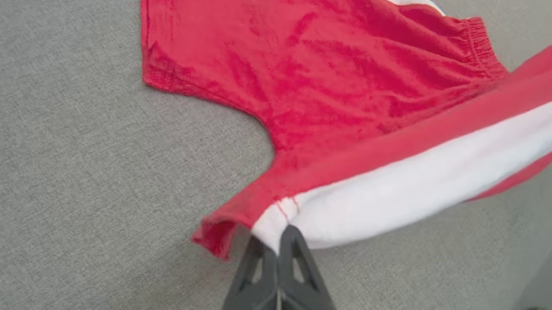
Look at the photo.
Q1. Camera-to-pixel (1, 50) range? Reply in plain English.
A1. I'd estimate 25.8 cm.

Q2. Camera-to-garment @ (226, 24) range? Reply in plain English.
A2. I'd estimate 30.5 cm.

Q3. Camera-to-pixel (100, 298) range? Reply in plain English.
A3. I'd estimate 20.0 cm.

Q4. Camera-to-pixel (378, 284) range? Reply in plain English.
A4. I'd estimate 25.2 cm.

Q5. Camera-to-pixel (460, 293) range? Reply in plain English.
A5. I'd estimate 27.4 cm.

Q6. Camera-to-pixel (202, 36) range? Reply in plain English.
A6. I'd estimate 29.3 cm.

